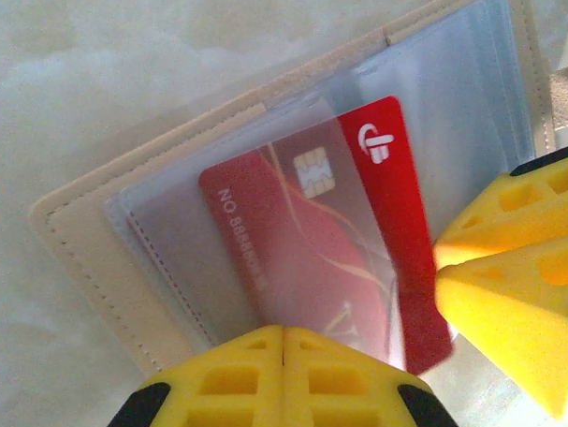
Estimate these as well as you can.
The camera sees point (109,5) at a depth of 0.08 m.
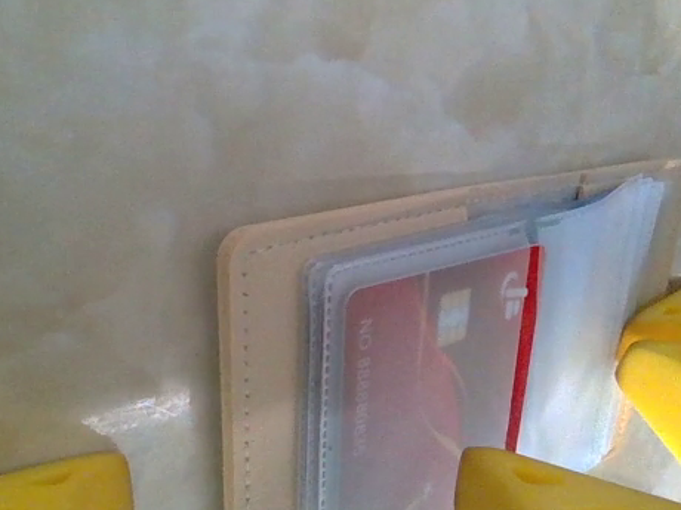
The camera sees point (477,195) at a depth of 0.13 m.
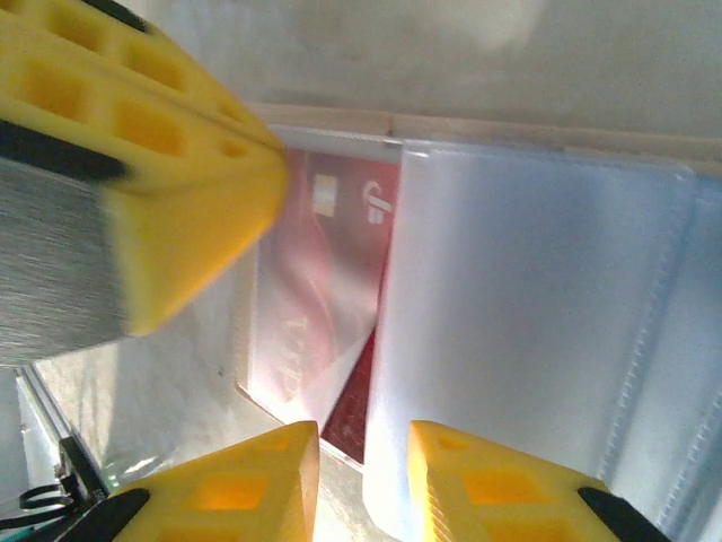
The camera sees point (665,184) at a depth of 0.07 m.
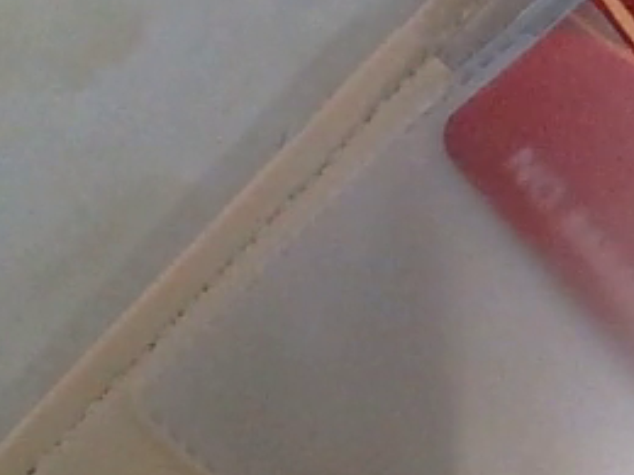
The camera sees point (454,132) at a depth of 0.09 m.
